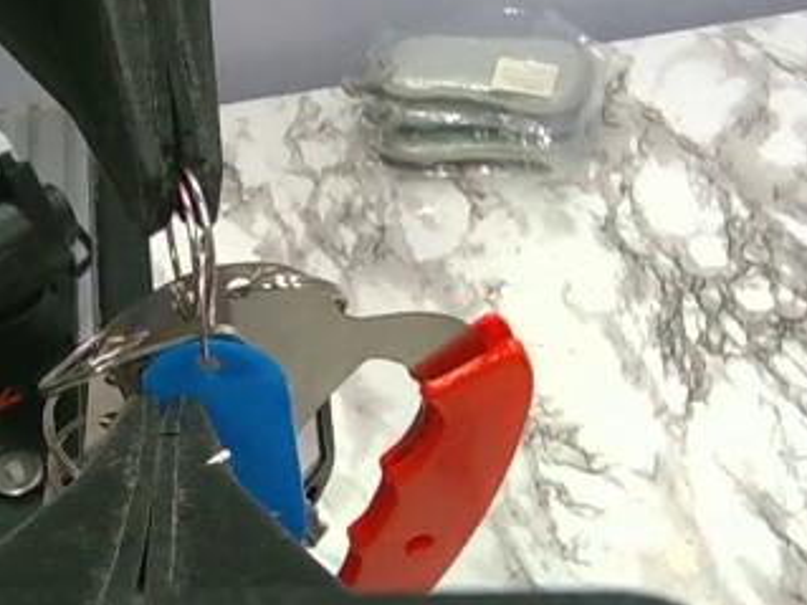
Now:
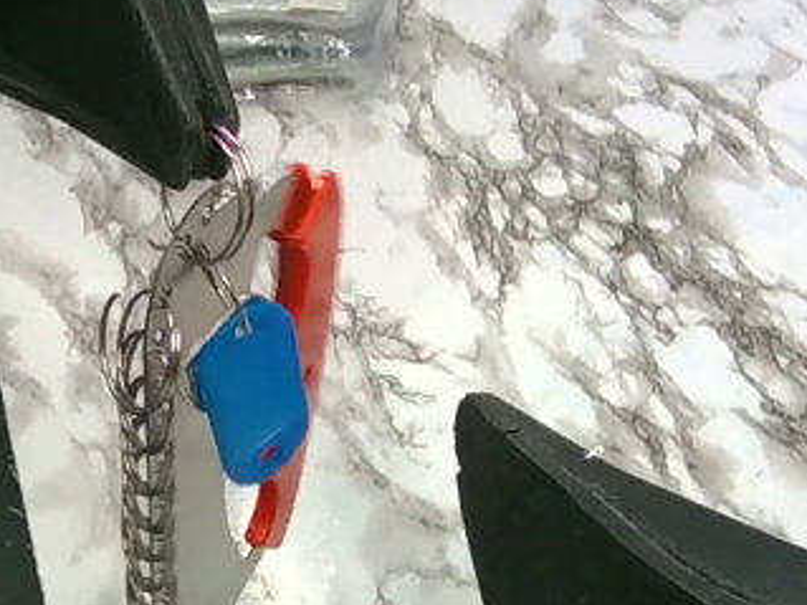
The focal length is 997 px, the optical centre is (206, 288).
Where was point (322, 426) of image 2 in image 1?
[484, 529]
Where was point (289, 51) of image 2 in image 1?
[487, 132]
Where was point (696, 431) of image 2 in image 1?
out of view
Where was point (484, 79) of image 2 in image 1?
[692, 176]
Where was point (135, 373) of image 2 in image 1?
moved
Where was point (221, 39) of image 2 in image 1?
[418, 114]
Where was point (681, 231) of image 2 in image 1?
out of view
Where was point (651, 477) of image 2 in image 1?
out of view
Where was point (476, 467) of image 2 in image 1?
on the gripper
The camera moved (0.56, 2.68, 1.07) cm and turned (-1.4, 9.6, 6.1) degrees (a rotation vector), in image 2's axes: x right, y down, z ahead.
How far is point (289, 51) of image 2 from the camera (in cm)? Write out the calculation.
In image 1: (487, 132)
Lens distortion: small
Without the rotation = (487, 132) rotated by (1.4, -9.6, -6.1) degrees = (296, 93)
Parallax in y = 93 - 51 = 42 px
Pixels from centre = 93 - 288 = -195 px
Depth = (focal length * move down - pixels from centre * move ahead) / parallax = (997 * 2.68 - (-195) * 1.07) / 42 = (2671.96 - (-208.65)) / 42 = 2880.61 / 42 = 68.6 cm
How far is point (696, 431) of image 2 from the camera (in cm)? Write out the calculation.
In image 1: out of view, so can't triangulate
Depth ~ 49.5 cm
